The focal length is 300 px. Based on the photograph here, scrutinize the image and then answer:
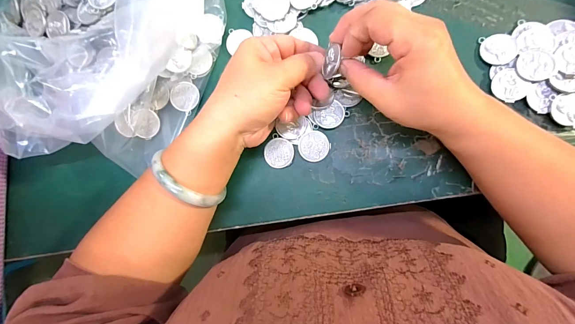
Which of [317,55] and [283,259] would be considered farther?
[317,55]

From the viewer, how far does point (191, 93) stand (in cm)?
30.1

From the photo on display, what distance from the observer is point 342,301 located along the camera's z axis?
185 millimetres

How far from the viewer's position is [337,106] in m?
0.285

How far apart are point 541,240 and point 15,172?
507 millimetres

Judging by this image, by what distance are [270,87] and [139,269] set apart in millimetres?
178

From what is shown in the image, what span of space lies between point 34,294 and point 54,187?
0.133 meters

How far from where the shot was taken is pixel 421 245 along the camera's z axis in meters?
0.226

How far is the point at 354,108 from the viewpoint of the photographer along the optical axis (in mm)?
287

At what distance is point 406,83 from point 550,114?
6.07 inches

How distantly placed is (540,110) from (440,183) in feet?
0.347

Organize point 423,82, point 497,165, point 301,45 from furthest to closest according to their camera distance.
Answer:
point 301,45 → point 497,165 → point 423,82

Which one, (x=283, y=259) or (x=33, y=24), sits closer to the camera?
(x=283, y=259)

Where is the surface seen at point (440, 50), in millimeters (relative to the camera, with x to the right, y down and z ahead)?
(100, -73, 194)

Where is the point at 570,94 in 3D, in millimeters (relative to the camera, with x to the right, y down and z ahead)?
(242, -58, 258)

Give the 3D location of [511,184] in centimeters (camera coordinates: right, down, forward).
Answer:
(17.0, 1.7, 22.8)

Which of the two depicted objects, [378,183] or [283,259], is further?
[378,183]

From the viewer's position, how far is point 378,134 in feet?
0.928

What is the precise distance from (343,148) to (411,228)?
0.372ft

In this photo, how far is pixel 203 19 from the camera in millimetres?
304

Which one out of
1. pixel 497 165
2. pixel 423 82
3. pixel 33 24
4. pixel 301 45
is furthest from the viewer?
pixel 33 24

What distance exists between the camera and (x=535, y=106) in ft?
0.871

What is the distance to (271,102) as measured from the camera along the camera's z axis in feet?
0.726
